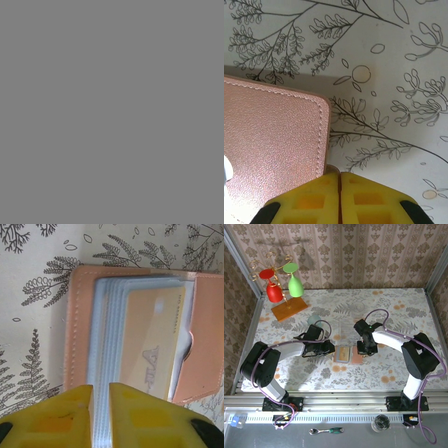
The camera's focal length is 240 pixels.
Input: Test item: indicate whether the orange-tan credit card located at (153, 339) is located left or right of the gripper.
Output: right
Input: If the gripper moves 7.4 centimeters in the direction it points, is it still short of the orange-tan credit card located at (153, 339), or not? True or false?
Output: false
